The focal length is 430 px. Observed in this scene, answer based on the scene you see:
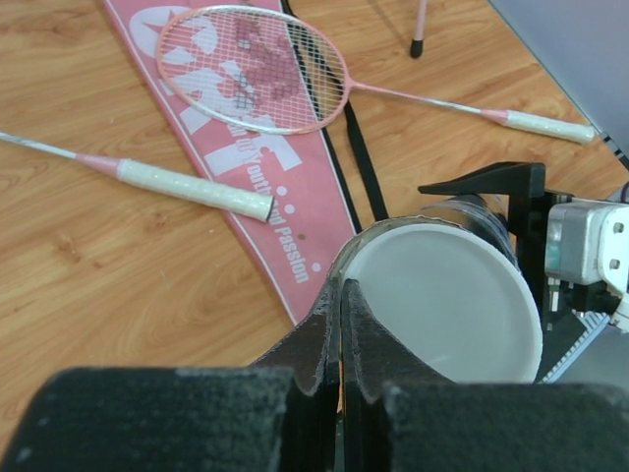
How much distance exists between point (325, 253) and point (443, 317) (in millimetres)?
340

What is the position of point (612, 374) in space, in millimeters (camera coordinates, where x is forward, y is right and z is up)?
(526, 393, -182)

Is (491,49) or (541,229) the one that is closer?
(541,229)

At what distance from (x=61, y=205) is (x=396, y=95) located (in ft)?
1.436

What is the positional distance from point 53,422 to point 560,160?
75.5cm

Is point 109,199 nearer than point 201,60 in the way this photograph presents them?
Yes

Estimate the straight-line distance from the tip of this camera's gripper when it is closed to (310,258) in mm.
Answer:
327

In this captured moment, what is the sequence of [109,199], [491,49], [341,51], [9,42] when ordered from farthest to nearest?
[491,49]
[341,51]
[9,42]
[109,199]

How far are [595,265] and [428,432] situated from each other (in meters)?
0.230

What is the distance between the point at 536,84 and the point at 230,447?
2.714 ft

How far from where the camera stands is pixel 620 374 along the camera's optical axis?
1.735ft

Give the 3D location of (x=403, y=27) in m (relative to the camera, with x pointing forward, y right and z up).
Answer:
(0.676, 0.144, 0.337)

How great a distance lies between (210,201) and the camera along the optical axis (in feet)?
1.510

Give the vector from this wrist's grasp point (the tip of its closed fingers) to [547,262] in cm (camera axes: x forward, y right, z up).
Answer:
(8.4, 12.4, 0.4)

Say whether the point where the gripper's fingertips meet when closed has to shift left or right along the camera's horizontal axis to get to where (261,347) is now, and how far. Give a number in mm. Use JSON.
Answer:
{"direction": "left", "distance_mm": 64}

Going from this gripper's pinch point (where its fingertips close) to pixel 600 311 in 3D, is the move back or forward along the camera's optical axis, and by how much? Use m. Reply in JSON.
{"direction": "forward", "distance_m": 0.072}

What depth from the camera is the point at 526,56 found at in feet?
2.382

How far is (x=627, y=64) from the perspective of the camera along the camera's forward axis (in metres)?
0.683

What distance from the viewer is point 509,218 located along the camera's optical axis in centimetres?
31.6

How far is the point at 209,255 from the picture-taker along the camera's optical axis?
1.537ft

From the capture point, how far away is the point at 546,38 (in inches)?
30.53

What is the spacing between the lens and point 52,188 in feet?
1.503

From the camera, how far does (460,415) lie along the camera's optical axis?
0.032 metres

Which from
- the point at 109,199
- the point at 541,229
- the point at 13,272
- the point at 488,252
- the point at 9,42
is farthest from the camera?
the point at 9,42

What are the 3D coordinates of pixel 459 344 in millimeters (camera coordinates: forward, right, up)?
(142, 50, -37)

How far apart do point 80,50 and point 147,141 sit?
5.71 inches

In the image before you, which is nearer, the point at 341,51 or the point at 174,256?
the point at 174,256
